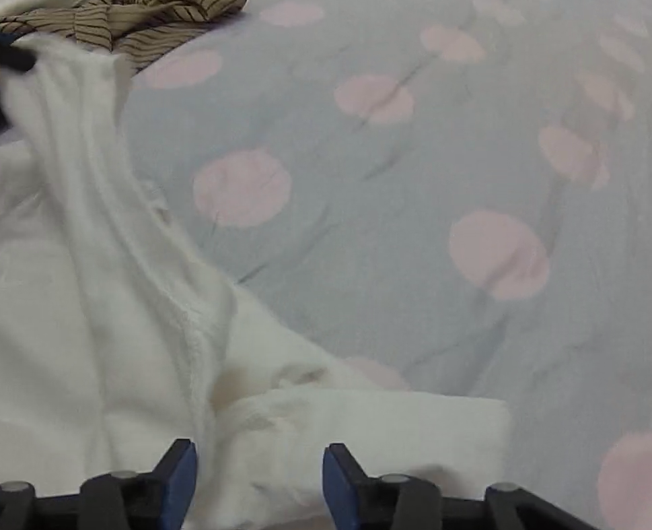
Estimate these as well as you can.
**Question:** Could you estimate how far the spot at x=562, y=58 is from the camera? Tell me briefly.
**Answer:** The camera is 51.0 centimeters from the spot at x=562, y=58.

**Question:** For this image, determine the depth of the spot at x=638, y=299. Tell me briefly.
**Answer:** About 31.0 centimeters.

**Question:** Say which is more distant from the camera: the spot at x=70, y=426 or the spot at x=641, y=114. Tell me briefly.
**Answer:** That's the spot at x=641, y=114.

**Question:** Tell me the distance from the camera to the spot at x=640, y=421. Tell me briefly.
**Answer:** 25.6 centimeters, roughly.

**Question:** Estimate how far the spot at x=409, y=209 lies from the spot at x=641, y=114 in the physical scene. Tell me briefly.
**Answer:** Roughly 33.8 centimeters.

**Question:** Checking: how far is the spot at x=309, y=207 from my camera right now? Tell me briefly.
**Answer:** I'd estimate 34.2 centimeters.

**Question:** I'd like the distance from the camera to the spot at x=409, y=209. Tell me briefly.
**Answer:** I'd estimate 34.6 centimeters.

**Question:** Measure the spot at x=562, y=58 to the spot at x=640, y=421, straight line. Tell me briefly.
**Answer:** 42.7 centimeters

